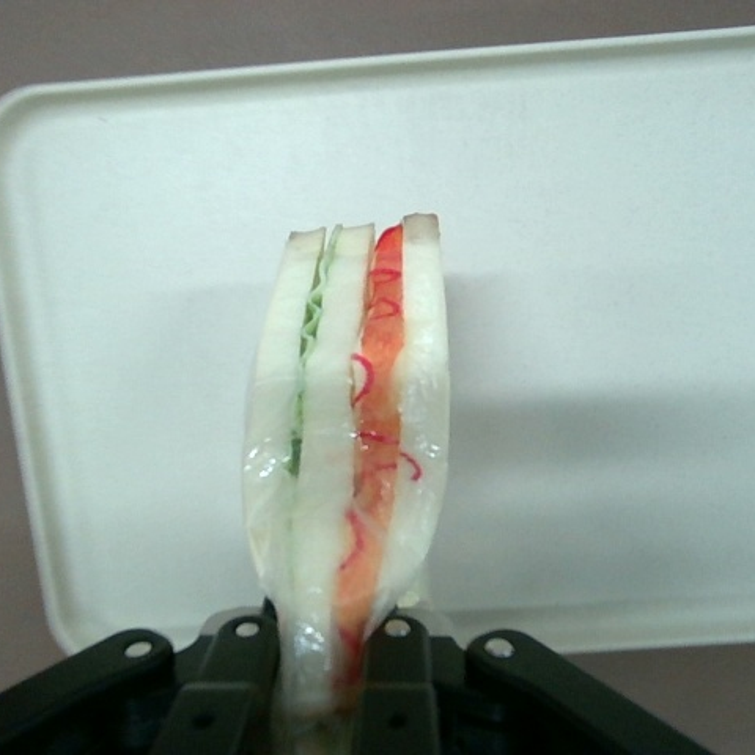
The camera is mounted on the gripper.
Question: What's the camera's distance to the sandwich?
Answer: 13.6 cm

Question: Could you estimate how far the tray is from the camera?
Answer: 27.0 cm

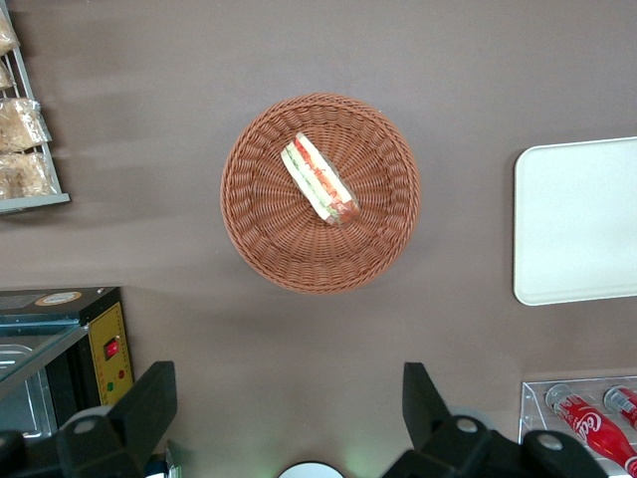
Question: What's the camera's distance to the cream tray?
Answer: 63.1 cm

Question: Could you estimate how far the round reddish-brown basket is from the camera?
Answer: 61.6 cm

